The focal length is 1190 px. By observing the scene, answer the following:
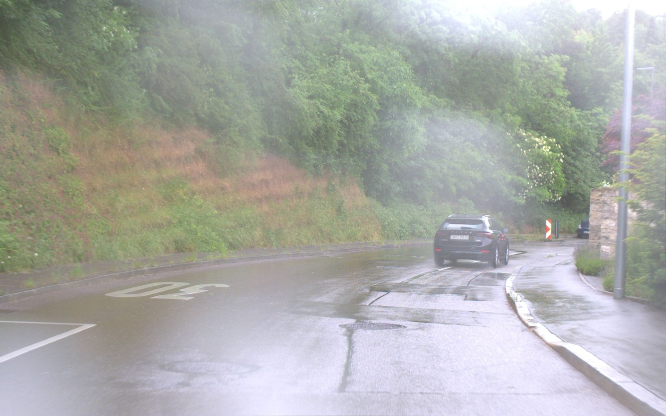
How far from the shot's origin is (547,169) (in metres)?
68.3

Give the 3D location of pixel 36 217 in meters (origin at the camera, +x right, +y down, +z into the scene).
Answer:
(-5.55, 0.25, 22.37)

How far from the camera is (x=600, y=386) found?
380 inches

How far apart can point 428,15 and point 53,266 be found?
39158mm

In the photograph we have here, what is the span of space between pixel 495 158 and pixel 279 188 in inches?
999

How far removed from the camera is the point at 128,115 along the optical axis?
101ft

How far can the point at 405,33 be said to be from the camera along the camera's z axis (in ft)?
183

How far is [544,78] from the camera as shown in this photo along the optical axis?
247ft

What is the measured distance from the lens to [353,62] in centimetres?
4631

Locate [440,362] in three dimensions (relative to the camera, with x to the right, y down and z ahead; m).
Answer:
(1.02, 1.48, 11.15)

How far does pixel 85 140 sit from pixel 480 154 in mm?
37958

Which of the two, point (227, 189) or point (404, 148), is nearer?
point (227, 189)

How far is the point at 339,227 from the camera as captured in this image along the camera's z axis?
148 ft

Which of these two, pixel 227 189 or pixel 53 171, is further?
pixel 227 189

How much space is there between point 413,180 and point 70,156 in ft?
110

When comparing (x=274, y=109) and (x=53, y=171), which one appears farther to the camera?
(x=274, y=109)

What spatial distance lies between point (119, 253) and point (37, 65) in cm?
499

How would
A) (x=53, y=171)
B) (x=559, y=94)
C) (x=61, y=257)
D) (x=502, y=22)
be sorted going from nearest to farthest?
(x=61, y=257)
(x=53, y=171)
(x=502, y=22)
(x=559, y=94)

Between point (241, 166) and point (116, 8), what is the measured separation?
6.55 m

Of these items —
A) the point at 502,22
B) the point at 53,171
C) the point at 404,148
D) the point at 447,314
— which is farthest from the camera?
the point at 502,22

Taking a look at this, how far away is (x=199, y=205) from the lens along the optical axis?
33135 mm

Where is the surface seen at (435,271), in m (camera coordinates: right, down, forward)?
(2.50, 1.61, 28.27)

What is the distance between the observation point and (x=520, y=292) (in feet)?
68.9
